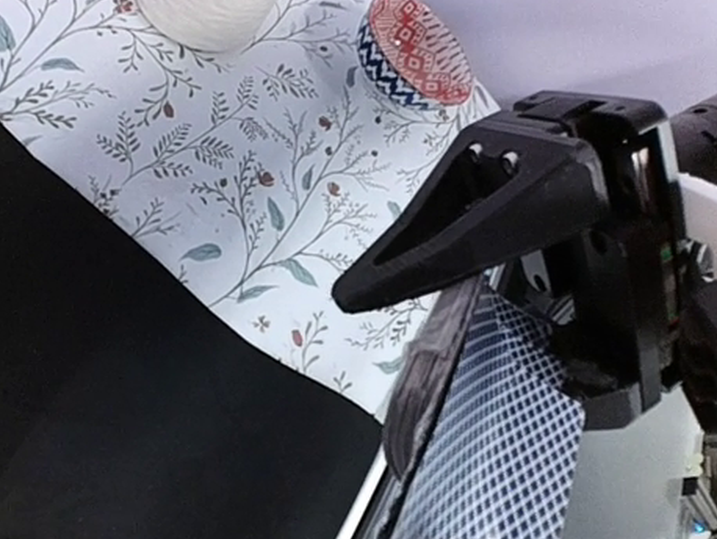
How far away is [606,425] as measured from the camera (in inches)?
6.29

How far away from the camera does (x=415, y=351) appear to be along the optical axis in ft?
0.39

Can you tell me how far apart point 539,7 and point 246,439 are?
0.55m

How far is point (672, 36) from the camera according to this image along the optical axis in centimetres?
51.8

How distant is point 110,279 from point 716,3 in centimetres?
65.6

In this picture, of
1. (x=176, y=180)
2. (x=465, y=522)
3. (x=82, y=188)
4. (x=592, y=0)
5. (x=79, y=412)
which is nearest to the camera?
(x=465, y=522)

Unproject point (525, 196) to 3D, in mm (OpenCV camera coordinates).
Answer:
(42, -18, 129)

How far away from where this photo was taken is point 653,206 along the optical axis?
13.5 cm

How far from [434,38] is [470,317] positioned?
0.41 meters

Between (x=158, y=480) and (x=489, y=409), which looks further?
(x=158, y=480)

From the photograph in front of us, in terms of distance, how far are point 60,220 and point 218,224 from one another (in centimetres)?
9.8

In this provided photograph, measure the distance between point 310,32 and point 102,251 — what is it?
27.2 centimetres

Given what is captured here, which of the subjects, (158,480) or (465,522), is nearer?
(465,522)

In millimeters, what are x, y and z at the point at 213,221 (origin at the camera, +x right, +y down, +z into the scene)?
(-88, -30, 318)

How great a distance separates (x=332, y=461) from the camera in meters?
0.29

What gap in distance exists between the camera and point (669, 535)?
589mm

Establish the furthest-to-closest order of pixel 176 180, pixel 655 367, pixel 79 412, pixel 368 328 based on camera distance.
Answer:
1. pixel 368 328
2. pixel 176 180
3. pixel 79 412
4. pixel 655 367

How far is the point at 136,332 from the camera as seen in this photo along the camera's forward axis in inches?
10.36

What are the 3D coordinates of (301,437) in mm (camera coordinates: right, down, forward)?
(-32, 95, 291)

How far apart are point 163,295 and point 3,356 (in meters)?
0.09

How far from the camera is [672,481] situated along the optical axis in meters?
0.63

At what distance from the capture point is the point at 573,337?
0.566ft

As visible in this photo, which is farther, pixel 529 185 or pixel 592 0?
pixel 592 0
